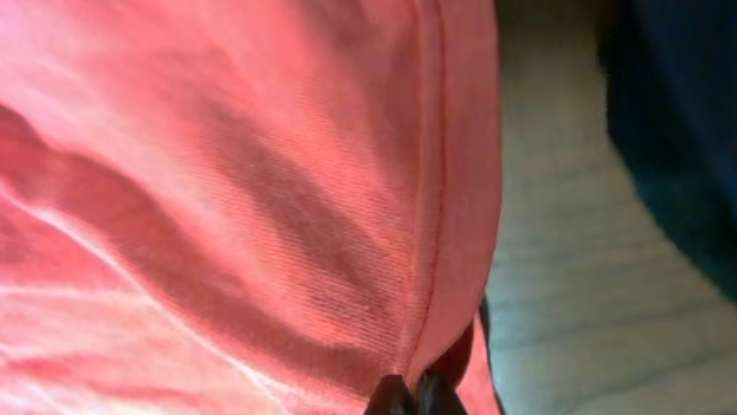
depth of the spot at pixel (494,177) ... 15.8cm
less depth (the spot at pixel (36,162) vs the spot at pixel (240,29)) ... the spot at pixel (240,29)
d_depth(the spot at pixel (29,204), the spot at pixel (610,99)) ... 4.0cm
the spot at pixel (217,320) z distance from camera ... 18.8cm
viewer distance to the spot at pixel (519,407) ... 18.4cm
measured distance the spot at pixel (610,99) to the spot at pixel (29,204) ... 19.0cm
